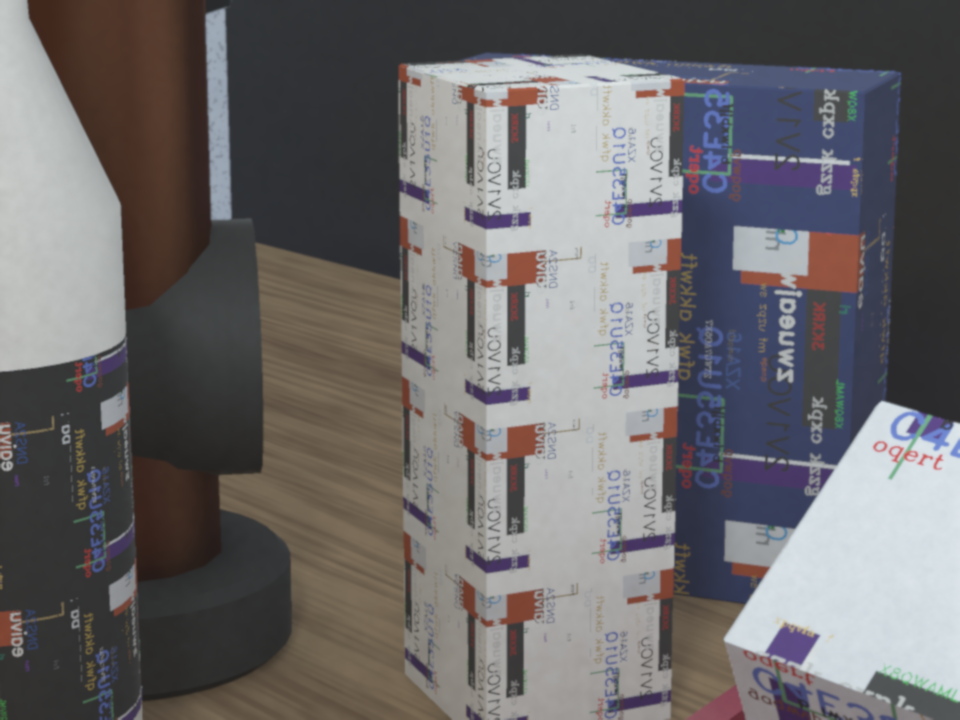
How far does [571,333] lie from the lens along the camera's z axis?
668mm

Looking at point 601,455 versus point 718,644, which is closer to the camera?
point 601,455

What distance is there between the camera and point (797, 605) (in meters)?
0.389

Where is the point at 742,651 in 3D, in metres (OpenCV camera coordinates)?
(0.046, 0.052, 0.386)

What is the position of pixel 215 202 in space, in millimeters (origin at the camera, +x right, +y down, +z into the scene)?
(-427, -254, 3522)

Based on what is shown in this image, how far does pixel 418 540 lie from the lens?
727 mm

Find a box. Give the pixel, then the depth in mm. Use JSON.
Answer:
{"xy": [540, 384], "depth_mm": 667}

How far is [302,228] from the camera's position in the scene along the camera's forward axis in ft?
5.275

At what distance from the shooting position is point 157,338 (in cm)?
71.6

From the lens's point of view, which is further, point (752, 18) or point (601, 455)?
point (752, 18)

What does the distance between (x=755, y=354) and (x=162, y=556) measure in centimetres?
22.5

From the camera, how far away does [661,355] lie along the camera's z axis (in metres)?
0.682

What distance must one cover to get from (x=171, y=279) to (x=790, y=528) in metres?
0.249

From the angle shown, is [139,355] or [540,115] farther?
[139,355]

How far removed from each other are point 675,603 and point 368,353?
40.3cm

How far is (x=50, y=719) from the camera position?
59.3cm

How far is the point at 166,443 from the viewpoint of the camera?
0.729 metres

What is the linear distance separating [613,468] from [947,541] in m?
0.297
